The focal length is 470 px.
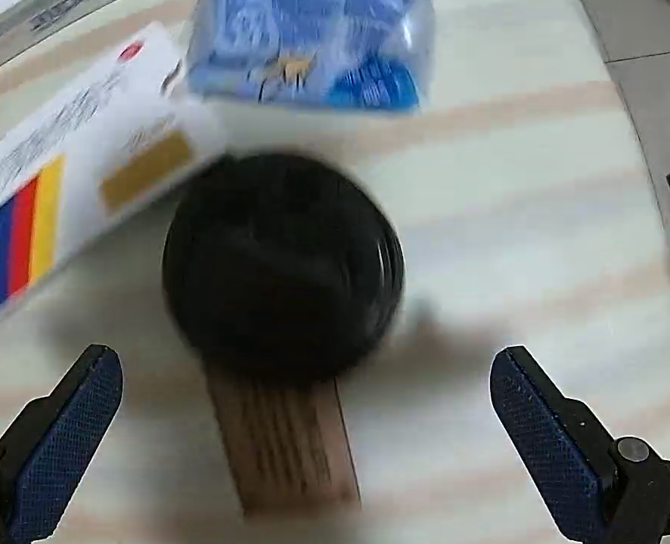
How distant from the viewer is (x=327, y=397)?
0.558 feet

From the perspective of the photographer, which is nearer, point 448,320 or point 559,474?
point 559,474

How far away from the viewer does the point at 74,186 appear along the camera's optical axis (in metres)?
0.170

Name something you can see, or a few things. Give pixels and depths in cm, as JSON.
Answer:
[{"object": "long pink-and-white carton", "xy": [20, 9], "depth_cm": 14.8}, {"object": "brown card", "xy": [285, 449], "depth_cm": 17.1}, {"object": "blue plastic packet", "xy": [316, 17], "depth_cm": 14.8}, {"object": "cream striped table", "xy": [498, 130], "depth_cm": 16.5}, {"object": "round black lid", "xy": [281, 262], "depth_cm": 15.8}]

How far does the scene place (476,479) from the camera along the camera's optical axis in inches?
6.60

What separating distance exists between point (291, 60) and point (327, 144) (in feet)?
0.112

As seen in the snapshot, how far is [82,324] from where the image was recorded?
17.3 centimetres

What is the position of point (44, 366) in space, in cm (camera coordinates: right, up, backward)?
(-12.7, -4.5, -17.4)

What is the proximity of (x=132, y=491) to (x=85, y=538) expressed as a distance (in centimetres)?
4.8

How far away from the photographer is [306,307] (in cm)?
15.9

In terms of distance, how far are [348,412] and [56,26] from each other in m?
0.216

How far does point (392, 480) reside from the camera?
16.9 cm

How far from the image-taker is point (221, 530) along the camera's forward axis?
173mm

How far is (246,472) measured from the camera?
0.172 meters

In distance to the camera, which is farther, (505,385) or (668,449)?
(668,449)

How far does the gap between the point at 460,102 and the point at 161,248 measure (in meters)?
0.129

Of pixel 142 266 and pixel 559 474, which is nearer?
pixel 559 474

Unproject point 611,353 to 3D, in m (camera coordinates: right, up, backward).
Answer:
(0.113, -0.036, -0.164)
